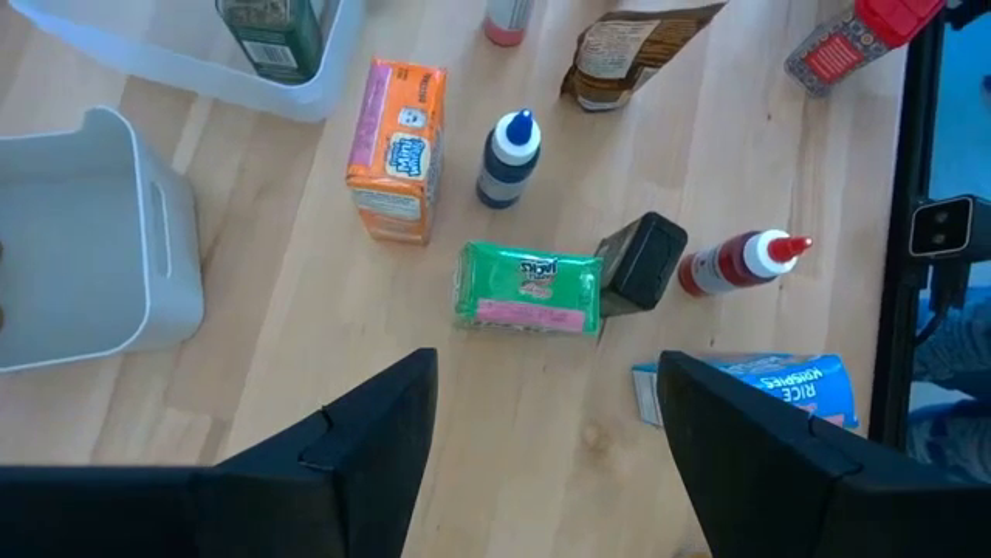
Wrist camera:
Q: Horizontally in the camera view, the space between the red-capped bottle at (754, 256) and the green packet at (524, 289) lies on which side of the green packet at (524, 289), left or right?
A: Right
Q: A robot computes the horizontal offset from the green packet at (524, 289) to the red-capped bottle at (754, 256) in image pixels, with x increasing rightward. Is that offset positive or negative?
A: Positive
Q: Which edge of the photo, left or right, is the white bin at (101, 289) nearer to?
A: Left
